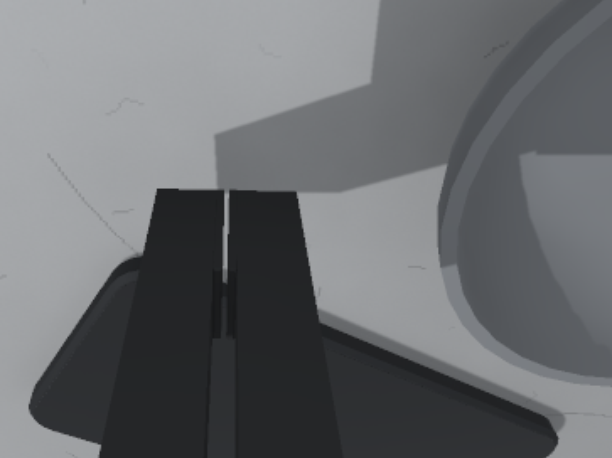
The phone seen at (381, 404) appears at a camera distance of 18.6 cm.
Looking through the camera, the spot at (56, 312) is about 15.6 cm away.
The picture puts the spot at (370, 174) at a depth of 13.9 cm.
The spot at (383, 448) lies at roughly 20.3 cm from the camera.
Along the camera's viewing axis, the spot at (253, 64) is 11.6 cm out.
